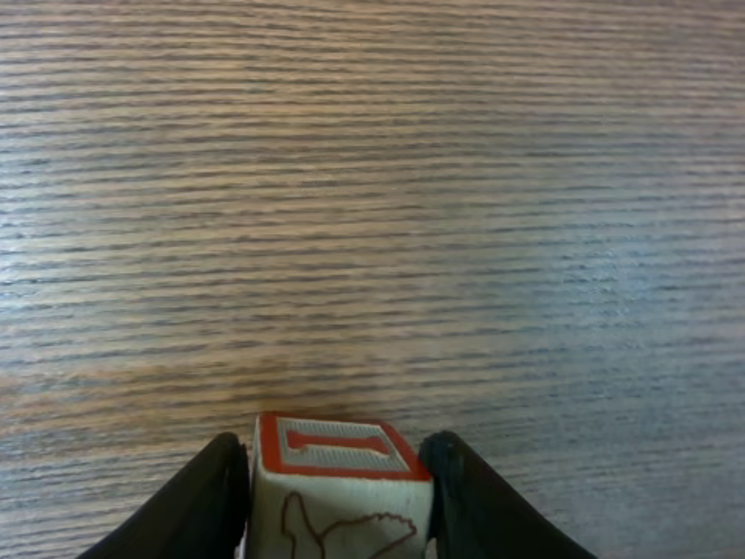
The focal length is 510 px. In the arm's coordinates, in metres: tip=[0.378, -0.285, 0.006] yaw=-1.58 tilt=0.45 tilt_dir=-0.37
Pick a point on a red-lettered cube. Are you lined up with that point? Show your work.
Red-lettered cube: pixel (340, 496)
Going straight down, the gripper lands at: (334, 459)
Error right in the image: about -0.002 m
Error up in the image: about 0.001 m
Image right, in the arm's axes = (cos(yaw), sin(yaw)) = (cos(-1.58), sin(-1.58)) = (-0.009, -1.000)
Image up, in the arm's axes = (-sin(yaw), cos(yaw)) = (1.000, -0.009)
Move = error right * image right + error up * image up = -0.002 * (-0.009, -1.000) + 0.001 * (1.000, -0.009) = (0.001, 0.002) m
New position = tip + move = (0.378, -0.285) + (0.001, 0.002) = (0.379, -0.283) m
Length of the move = sqrt(0.001^2 + 0.002^2) = 0.002 m
Lined up (within 0.02 m)? 0.002 < 0.02, so yes
